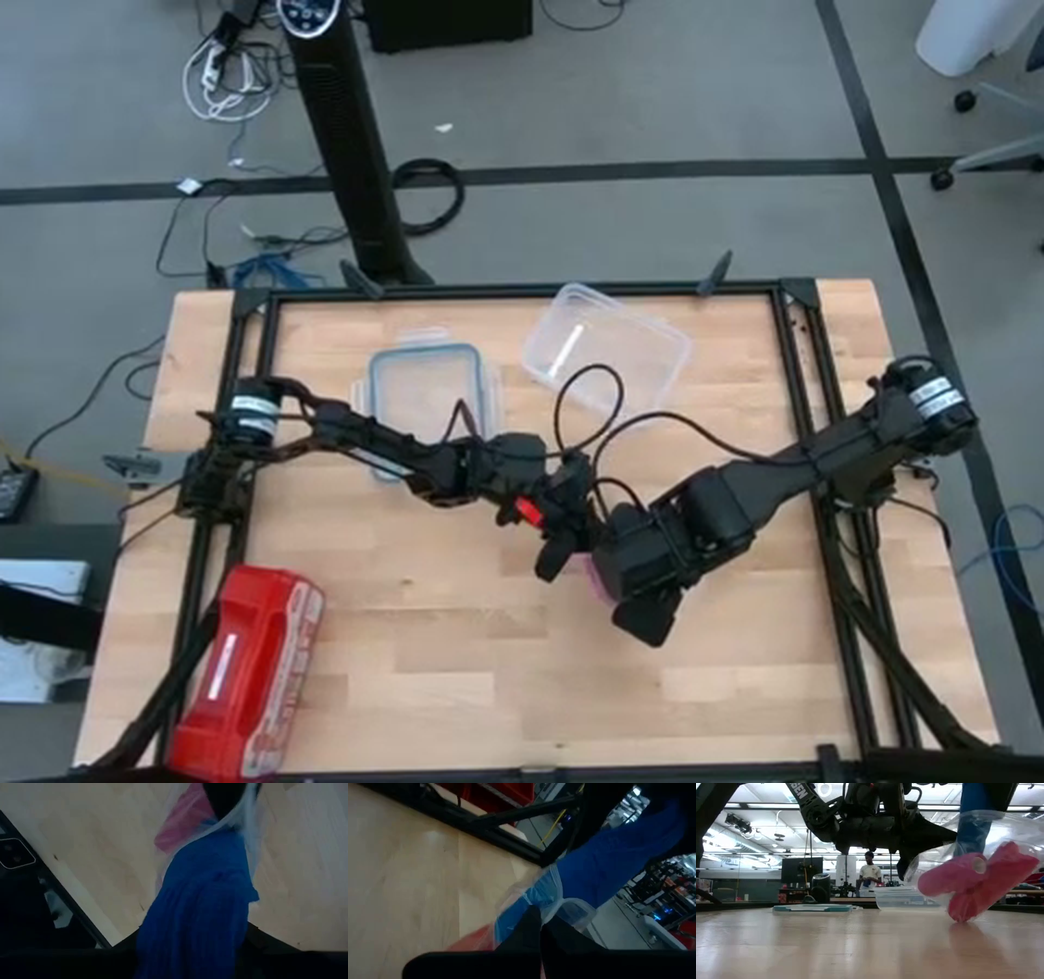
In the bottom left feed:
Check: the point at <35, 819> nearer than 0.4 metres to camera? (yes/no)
Yes.

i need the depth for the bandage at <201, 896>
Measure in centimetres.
Roughly 7.4 centimetres.

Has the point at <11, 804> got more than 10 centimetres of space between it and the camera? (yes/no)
Yes.

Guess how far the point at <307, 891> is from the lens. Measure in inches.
Roughly 9.1 inches.

